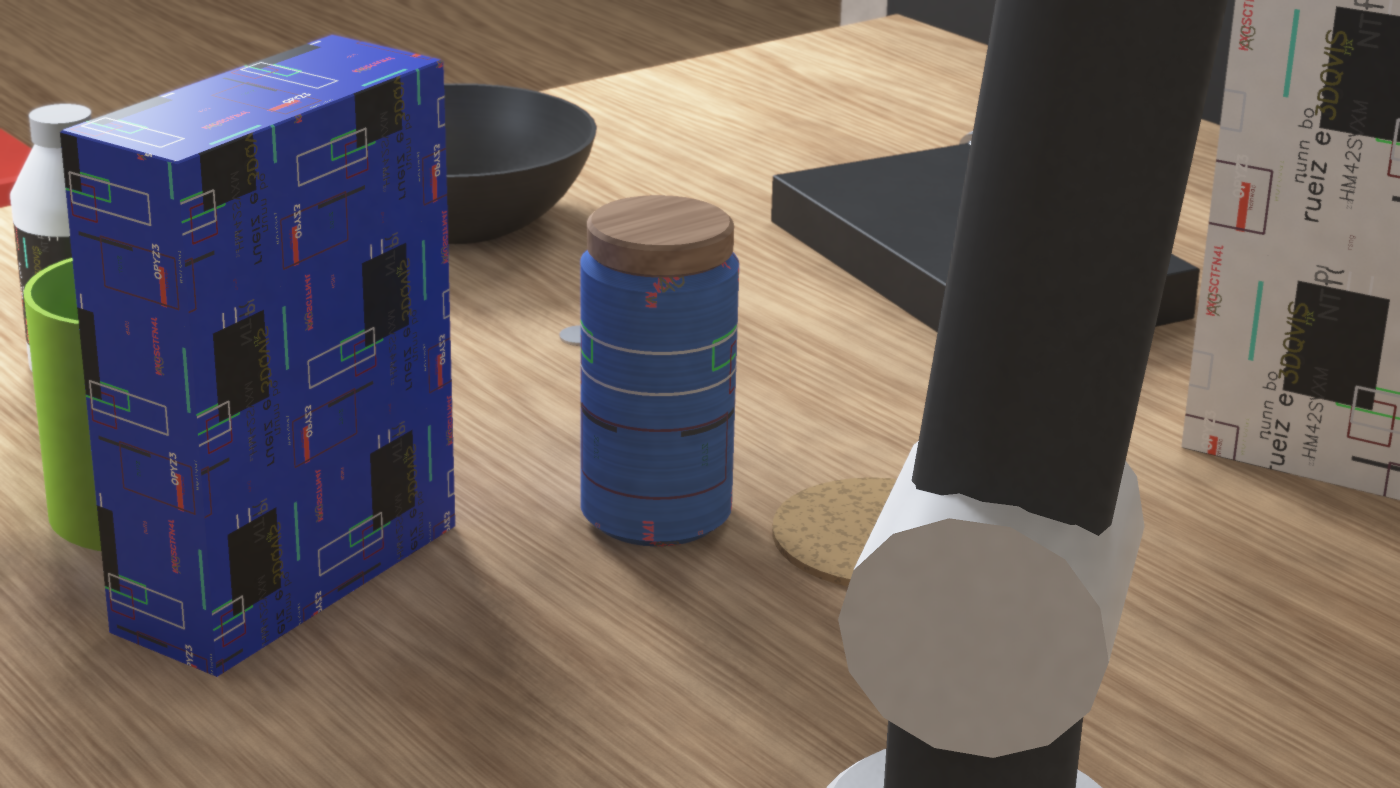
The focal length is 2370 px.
The distance from pixel <642, 504> to the box seen at <264, 341> is 20.2 cm.
The jar seen at <658, 369> sits 102.8 cm from the camera.
The direct distance between pixel <641, 235> and the jar seen at <658, 369> works out to 5.9 cm.
Judging by eye, pixel <64, 287> is 107.4 cm from the camera.
Between pixel <64, 287> and pixel <852, 506>, the distance is 37.5 cm.
